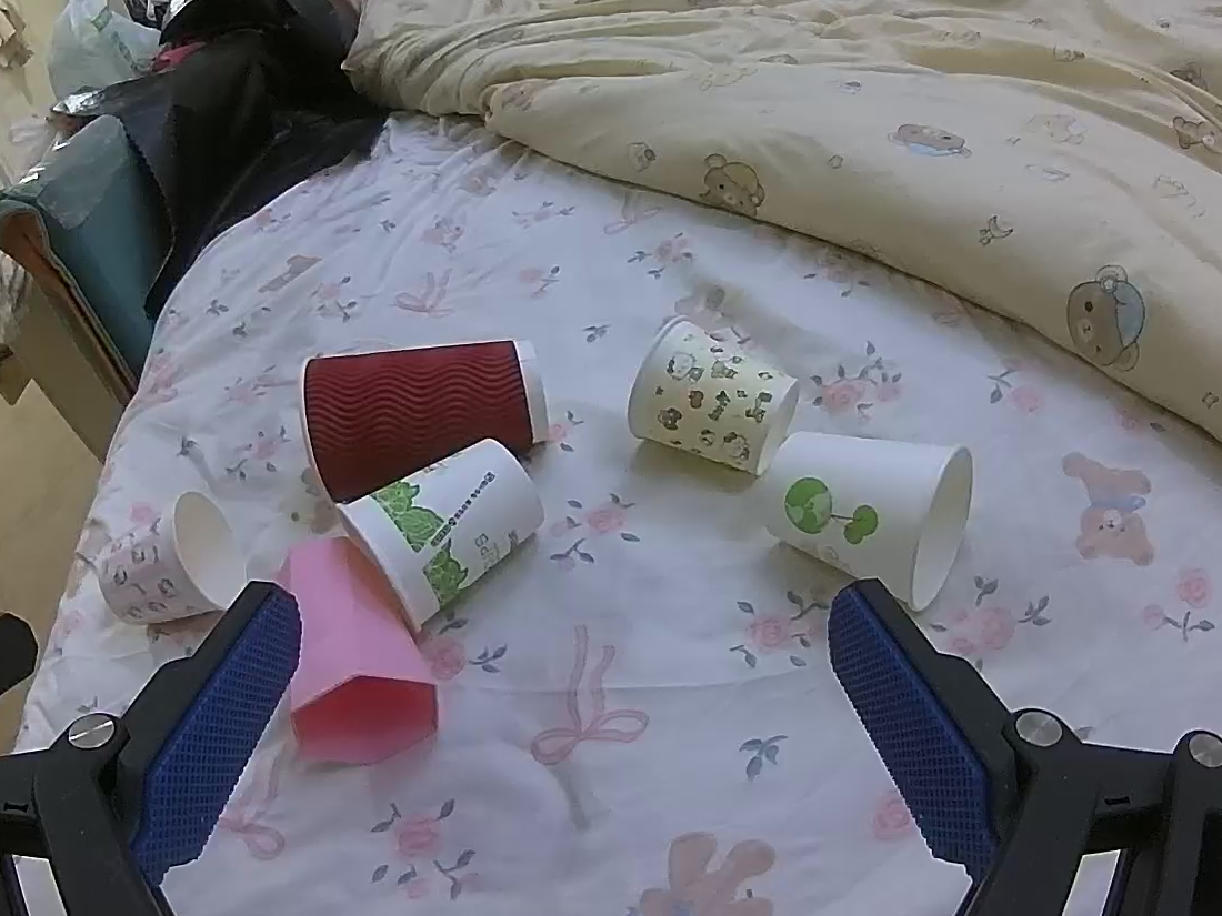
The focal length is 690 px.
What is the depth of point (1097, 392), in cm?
29.8
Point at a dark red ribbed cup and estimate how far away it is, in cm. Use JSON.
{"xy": [378, 413], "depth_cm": 35.2}
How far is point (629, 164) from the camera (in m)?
0.562
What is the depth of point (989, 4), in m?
0.588
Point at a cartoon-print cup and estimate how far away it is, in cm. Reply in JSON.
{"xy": [711, 398], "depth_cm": 32.8}
